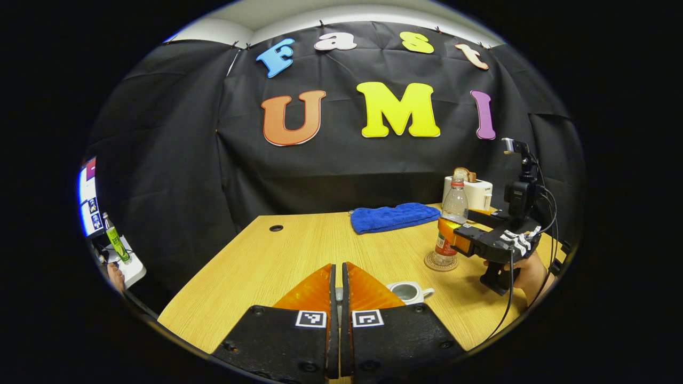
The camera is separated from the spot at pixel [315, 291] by 3.7 inches.
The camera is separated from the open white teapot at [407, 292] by 8.0 inches.
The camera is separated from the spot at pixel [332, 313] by 2.8 inches.
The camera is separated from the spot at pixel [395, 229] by 20.7 inches.
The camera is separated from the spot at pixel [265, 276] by 12.4 inches.
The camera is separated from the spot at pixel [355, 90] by 23.2 inches.
